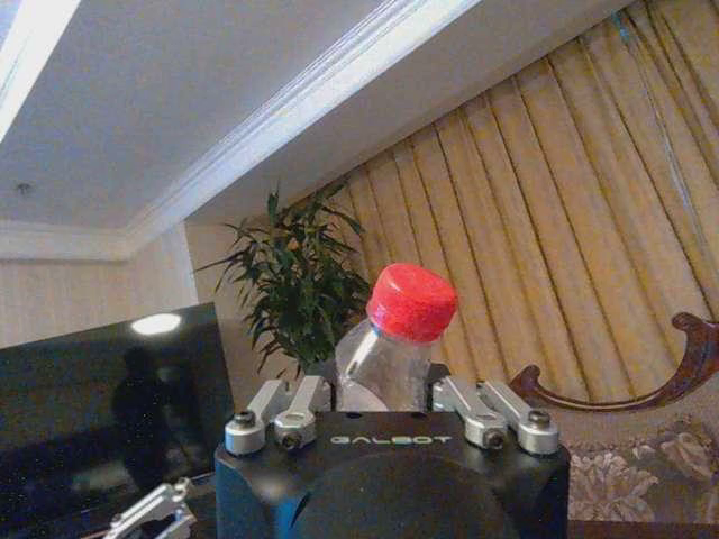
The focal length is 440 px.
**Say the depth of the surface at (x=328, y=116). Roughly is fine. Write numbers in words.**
seven feet

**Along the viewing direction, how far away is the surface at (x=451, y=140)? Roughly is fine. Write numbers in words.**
eight feet

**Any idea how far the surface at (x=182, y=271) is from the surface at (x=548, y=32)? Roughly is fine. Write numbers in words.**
eight feet

